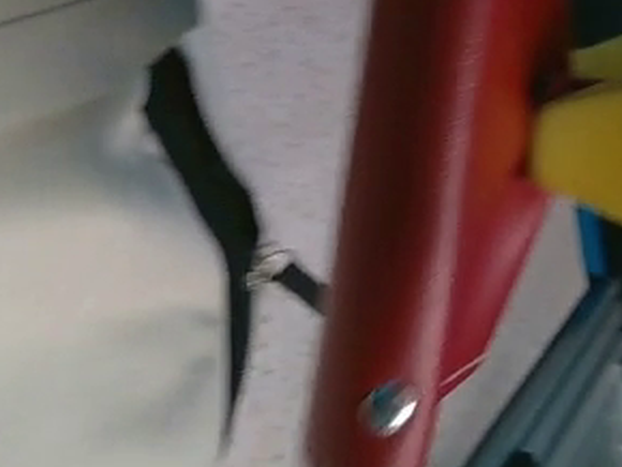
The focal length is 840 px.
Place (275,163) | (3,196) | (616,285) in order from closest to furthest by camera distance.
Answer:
(3,196) < (275,163) < (616,285)

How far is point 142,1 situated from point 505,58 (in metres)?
0.084

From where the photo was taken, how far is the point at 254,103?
33.5cm

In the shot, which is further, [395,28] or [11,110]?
[11,110]

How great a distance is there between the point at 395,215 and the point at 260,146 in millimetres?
230

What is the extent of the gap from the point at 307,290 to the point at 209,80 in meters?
0.095

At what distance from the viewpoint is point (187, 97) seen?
0.233m

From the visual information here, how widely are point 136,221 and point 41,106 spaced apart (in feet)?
0.206

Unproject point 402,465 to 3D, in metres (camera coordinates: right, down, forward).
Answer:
(0.013, 0.032, 0.122)

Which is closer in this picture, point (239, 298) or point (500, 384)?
point (239, 298)

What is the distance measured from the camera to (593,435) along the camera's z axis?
65.1 centimetres

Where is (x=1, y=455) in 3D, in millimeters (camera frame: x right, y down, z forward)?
(-72, 51, 201)

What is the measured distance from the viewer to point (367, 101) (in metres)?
0.114

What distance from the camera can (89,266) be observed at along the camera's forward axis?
8.18 inches

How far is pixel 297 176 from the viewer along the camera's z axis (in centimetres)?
35.8

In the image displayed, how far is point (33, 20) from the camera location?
0.150 metres

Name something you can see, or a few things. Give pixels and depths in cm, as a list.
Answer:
- thin dark strap [200,181]: 23.9 cm

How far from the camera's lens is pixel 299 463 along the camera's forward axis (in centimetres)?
36.4
